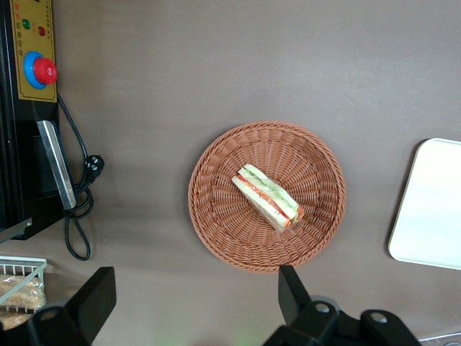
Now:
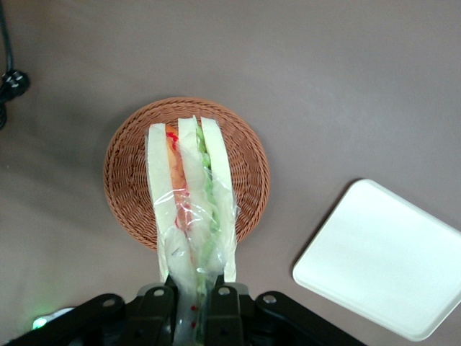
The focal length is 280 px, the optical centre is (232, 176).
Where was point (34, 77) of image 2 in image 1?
[105, 155]
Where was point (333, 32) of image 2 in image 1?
[351, 18]
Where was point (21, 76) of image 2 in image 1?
[97, 159]
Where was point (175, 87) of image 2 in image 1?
[226, 120]
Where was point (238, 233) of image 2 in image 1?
[327, 230]
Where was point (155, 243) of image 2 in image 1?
[255, 264]
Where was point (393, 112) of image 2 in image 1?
[435, 66]
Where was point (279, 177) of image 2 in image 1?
[345, 166]
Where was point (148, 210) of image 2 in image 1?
[236, 237]
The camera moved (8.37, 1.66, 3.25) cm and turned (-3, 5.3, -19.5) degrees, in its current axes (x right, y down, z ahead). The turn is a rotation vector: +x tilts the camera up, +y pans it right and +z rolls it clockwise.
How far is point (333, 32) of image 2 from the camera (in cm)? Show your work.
Match in image 1: (351, 18)
Lens distortion: small
With the camera's turn undone = (351, 18) rotated by (3, -5.3, 19.5) degrees = (372, 50)
Shift in x = 372 - 333 = 39 px
Pixels from centre = 372 - 232 = 140 px
Depth = (focal length · move right - pixels from centre · move ahead) / shift = (280 · 8.37 - 140 · 3.25) / 39 = (2343.6 - 455) / 39 = 1888.6 / 39 = 48.4 cm
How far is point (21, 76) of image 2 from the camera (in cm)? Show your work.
Match in image 1: (97, 159)
Lens distortion: small
With the camera's turn undone = (97, 159) rotated by (3, -5.3, 19.5) degrees = (80, 92)
Shift in x = 80 - 21 = 59 px
Pixels from centre = 80 - 232 = -152 px
Depth = (focal length · move right - pixels from centre · move ahead) / shift = (280 · 8.37 - (-152) · 3.25) / 59 = (2343.6 - (-494)) / 59 = 2837.6 / 59 = 48.1 cm
